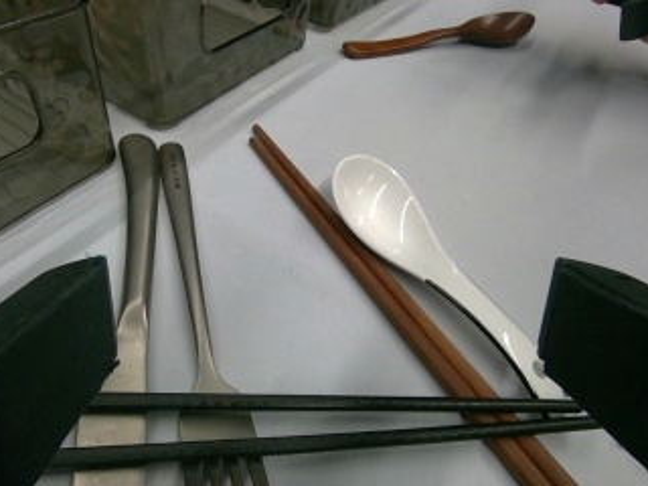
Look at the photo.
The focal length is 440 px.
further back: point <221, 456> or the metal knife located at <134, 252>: metal knife located at <134, 252>
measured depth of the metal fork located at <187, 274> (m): 0.175
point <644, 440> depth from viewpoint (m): 0.072
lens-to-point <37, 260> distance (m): 0.169
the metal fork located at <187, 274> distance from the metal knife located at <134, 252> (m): 0.024
